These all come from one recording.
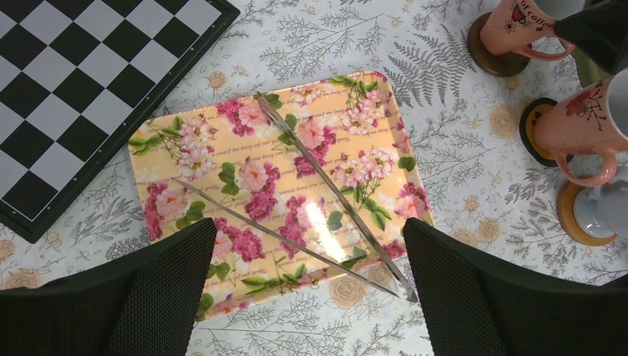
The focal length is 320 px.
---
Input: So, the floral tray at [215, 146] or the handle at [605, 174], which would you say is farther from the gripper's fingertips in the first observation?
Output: the handle
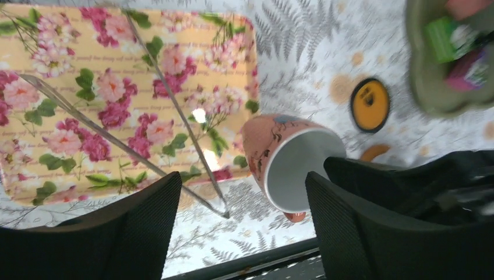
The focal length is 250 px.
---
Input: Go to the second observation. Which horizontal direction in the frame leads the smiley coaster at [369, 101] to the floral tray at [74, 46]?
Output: left
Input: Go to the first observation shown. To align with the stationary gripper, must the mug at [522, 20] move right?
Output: no
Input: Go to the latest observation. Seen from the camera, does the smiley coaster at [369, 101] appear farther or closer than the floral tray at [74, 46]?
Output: farther
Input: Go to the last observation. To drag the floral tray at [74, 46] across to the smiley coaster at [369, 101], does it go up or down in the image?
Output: down
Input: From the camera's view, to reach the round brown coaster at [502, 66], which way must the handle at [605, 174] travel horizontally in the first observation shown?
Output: left
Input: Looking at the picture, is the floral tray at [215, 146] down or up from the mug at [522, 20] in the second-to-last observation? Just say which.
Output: down
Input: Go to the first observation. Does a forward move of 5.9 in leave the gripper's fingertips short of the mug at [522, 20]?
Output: yes
